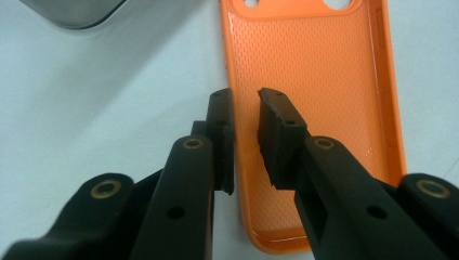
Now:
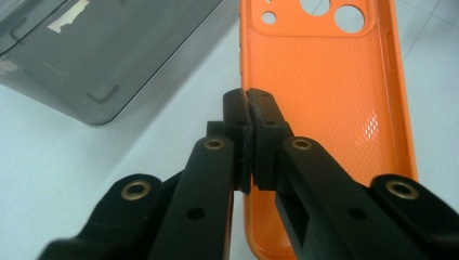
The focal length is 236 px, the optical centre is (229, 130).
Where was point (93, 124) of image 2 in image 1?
[65, 24]
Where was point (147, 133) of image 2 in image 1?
[163, 57]
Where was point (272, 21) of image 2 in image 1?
moved
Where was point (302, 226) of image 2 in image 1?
on the gripper
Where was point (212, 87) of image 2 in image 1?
out of view
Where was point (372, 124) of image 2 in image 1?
moved
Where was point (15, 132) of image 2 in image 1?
out of view
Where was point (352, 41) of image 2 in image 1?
moved
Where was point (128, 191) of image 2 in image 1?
on the gripper
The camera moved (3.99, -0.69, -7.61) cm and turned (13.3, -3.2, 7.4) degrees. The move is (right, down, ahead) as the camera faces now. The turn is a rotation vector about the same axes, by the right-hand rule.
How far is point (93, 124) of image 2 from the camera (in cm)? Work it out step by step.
In image 1: (65, 24)
Lens distortion: small
Without the rotation = (65, 24) rotated by (-13.3, 3.2, -7.4) degrees = (85, 106)
Shift in y = 106 − 124 = -18 px
Pixels from centre = 106 − 130 = -24 px
Depth = (focal length × move down − pixels from centre × move ahead) ÷ shift = (236 × (-0.69) − (-24) × (-7.61)) ÷ (-18) = (-162.84 − 182.64) ÷ (-18) = -345.48 ÷ (-18) = 19.2 cm
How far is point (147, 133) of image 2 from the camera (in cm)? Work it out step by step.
In image 1: (163, 57)
Lens distortion: small
Without the rotation = (163, 57) rotated by (-13.3, 3.2, -7.4) degrees = (174, 122)
Shift in x = 174 − 147 = 27 px
Pixels from centre = 174 − 229 = -55 px
Depth = (focal length × move right − pixels from centre × move ahead) ÷ shift = (236 × 3.99 − (-55) × (-7.61)) ÷ 27 = (941.64 − 418.55) ÷ 27 = 523.09 ÷ 27 = 19.4 cm
